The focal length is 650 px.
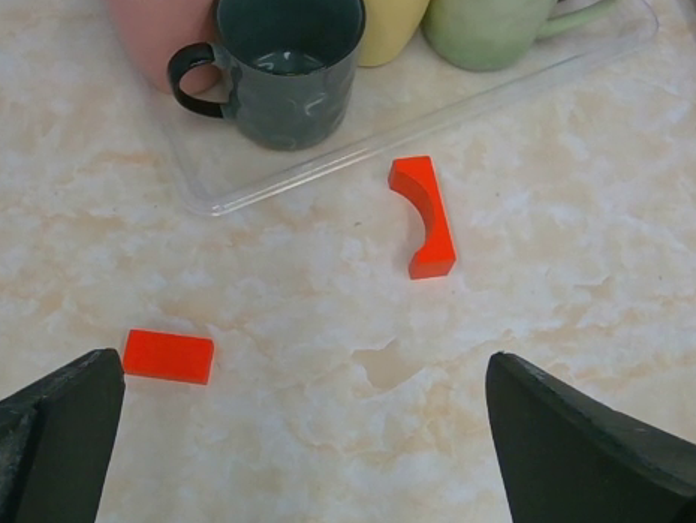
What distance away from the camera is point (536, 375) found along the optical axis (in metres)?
0.124

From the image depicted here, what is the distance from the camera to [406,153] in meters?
0.457

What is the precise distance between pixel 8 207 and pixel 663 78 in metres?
0.479

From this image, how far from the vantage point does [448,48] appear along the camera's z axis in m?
0.476

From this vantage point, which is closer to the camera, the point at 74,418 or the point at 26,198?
the point at 74,418

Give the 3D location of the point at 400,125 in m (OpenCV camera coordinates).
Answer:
(0.036, -0.096, 0.466)

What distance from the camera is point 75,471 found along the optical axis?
11.5cm

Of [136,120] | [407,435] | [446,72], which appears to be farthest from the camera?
[446,72]

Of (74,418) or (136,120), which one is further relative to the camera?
(136,120)

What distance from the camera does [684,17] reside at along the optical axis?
530 mm

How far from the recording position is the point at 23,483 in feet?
0.305

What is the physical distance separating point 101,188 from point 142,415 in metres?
0.159

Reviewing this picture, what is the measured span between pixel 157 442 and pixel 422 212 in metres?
0.220

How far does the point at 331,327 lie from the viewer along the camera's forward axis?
1.312 ft

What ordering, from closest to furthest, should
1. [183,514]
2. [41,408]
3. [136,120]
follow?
1. [41,408]
2. [183,514]
3. [136,120]

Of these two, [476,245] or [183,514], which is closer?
[183,514]

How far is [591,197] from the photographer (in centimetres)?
45.4

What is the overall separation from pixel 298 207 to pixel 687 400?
26.8cm

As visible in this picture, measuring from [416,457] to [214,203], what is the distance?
206 mm

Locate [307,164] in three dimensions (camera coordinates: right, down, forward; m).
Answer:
(-0.029, -0.066, 0.446)

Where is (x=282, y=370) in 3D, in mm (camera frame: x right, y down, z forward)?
(-40, 66, 386)

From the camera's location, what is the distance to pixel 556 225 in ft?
1.453

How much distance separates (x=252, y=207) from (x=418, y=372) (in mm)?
152
